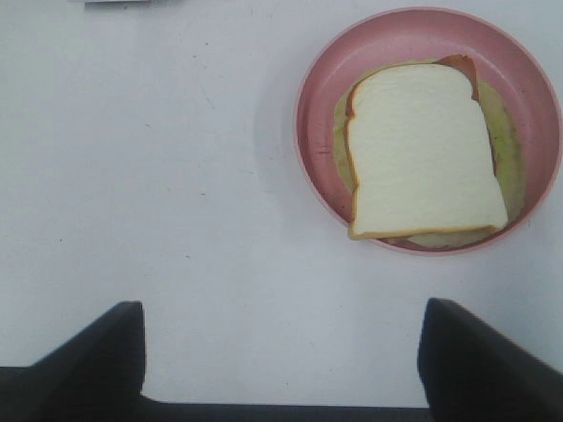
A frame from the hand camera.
Give me the depth of the pink plate at column 398, row 35. Answer in cm. No need to be exact. Number only.
41
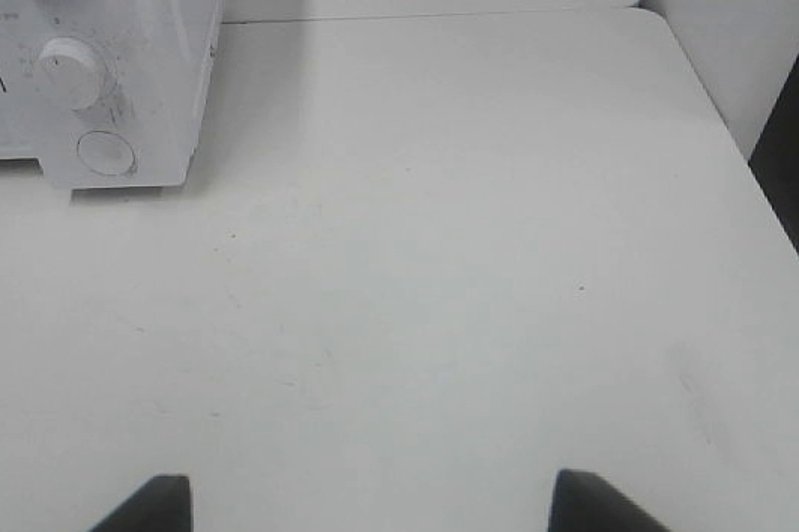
Give me the depth of the round button at column 104, row 151. Answer in cm. No need to be exact. Number only.
49
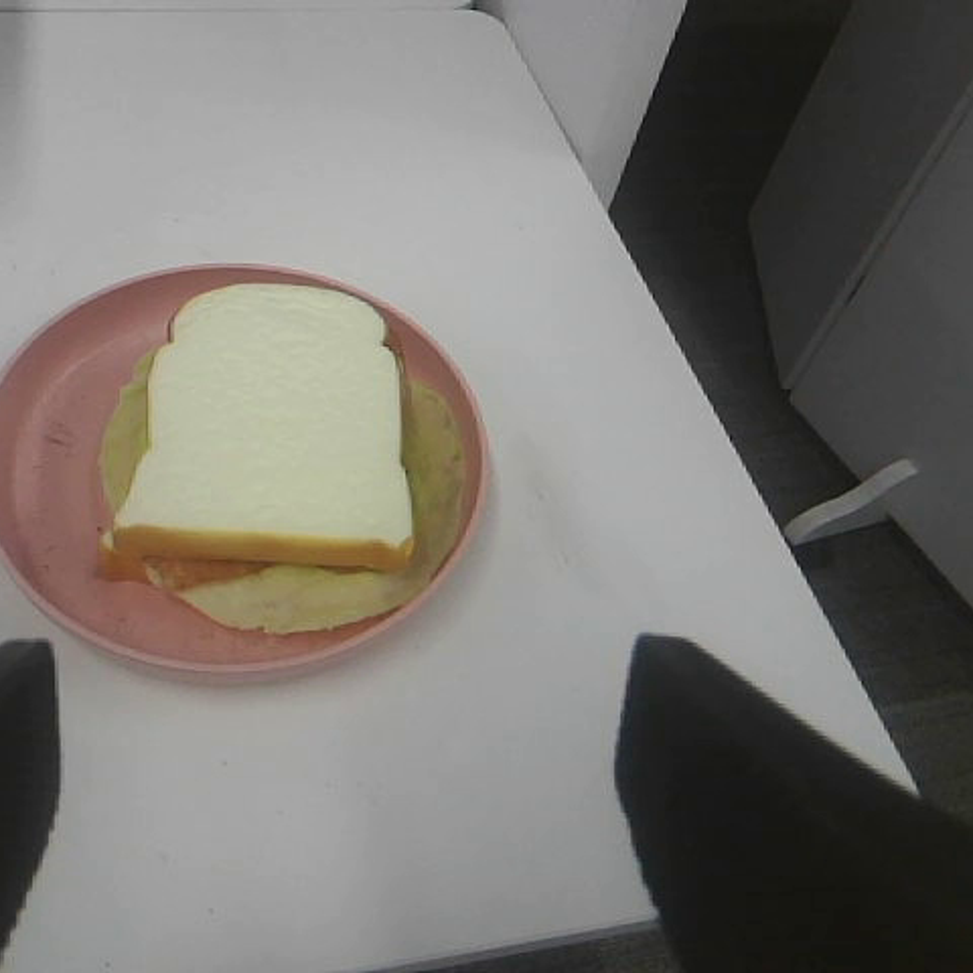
Give me the depth of the pink plate at column 49, row 404. Answer in cm. No need to be exact. Number only.
44
